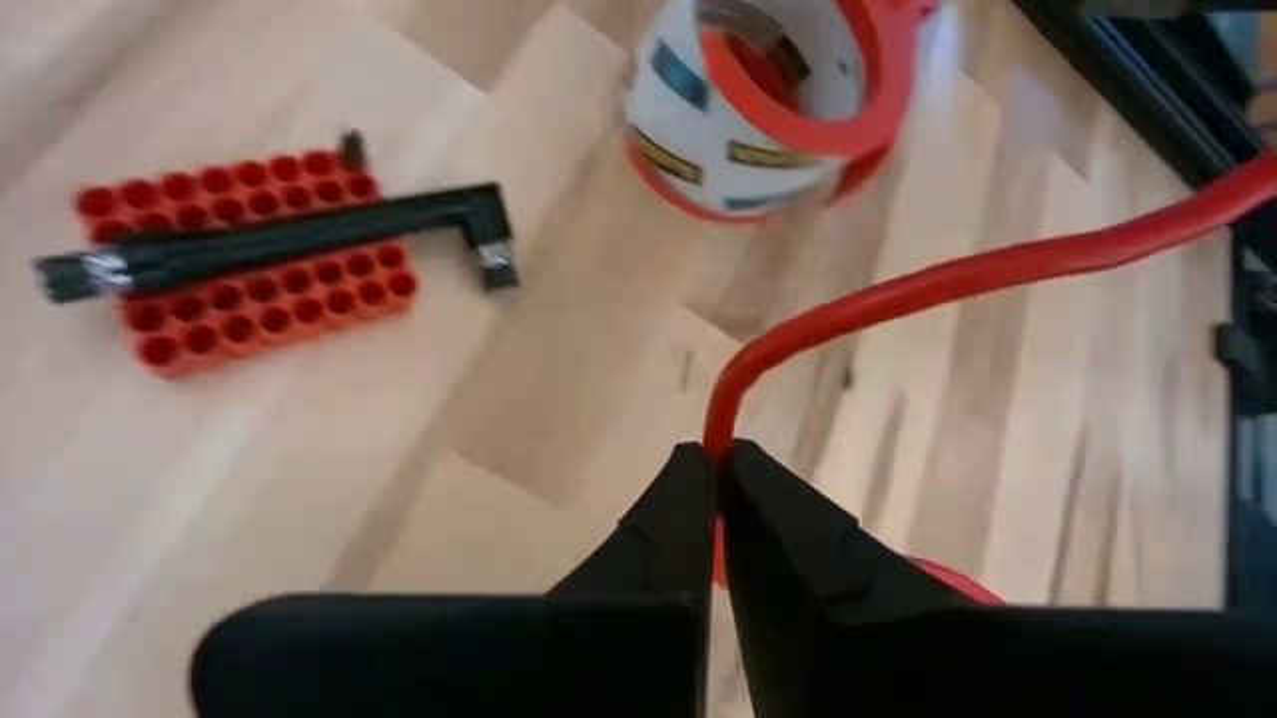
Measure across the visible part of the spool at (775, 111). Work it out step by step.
Real size ≈ 9.3 cm
Endpoints: (627, 111), (904, 111)
Apparent size = 904 - 627 = 277 px
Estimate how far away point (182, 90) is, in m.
0.172
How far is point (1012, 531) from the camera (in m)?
0.282
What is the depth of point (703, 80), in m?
0.191
